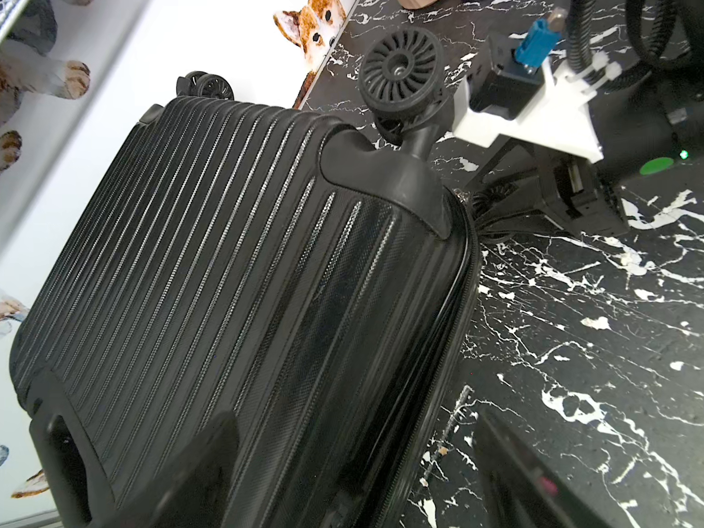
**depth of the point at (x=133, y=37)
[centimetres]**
40.5 cm.

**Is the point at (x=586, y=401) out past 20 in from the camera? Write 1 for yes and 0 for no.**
0

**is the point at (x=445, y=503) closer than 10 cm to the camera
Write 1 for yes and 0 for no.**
0

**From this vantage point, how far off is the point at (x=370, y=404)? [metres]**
Around 0.164 m.

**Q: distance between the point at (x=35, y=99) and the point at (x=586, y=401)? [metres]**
That's roughly 0.655 m.

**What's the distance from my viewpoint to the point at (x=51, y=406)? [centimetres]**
The point at (x=51, y=406) sits about 27.5 cm away.

